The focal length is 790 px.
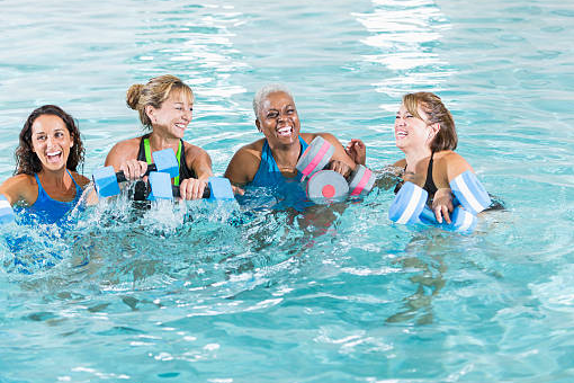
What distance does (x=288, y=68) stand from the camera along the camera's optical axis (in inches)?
343

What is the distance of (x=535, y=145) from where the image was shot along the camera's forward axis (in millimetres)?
6182

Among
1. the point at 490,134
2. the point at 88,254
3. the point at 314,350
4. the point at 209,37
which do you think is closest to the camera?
the point at 314,350

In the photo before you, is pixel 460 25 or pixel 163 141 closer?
pixel 163 141

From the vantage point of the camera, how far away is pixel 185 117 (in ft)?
15.9

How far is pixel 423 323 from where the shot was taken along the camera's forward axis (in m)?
3.63

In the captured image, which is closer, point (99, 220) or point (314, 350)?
point (314, 350)

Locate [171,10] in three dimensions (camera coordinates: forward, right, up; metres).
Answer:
(11.65, -1.71, 2.68)

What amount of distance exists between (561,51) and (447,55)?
1245mm

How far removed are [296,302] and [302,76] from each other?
486 centimetres

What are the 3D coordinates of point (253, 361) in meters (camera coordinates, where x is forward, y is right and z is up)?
(3.45, -0.15, -0.74)

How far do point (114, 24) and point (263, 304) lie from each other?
800 cm

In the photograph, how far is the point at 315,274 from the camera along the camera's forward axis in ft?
13.5

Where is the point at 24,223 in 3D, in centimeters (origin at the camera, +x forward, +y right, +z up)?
(442, -147, -18)

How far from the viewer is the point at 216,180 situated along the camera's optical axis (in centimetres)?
446

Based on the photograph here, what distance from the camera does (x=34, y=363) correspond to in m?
3.44

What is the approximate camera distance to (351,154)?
5.29 meters

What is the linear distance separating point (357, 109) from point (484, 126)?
123 cm

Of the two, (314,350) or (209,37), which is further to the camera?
(209,37)

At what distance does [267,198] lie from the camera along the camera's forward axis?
503cm

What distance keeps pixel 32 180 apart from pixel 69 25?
6.85m

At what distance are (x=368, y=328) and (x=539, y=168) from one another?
2648mm

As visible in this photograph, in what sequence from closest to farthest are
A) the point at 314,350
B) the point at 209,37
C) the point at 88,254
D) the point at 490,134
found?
the point at 314,350 → the point at 88,254 → the point at 490,134 → the point at 209,37
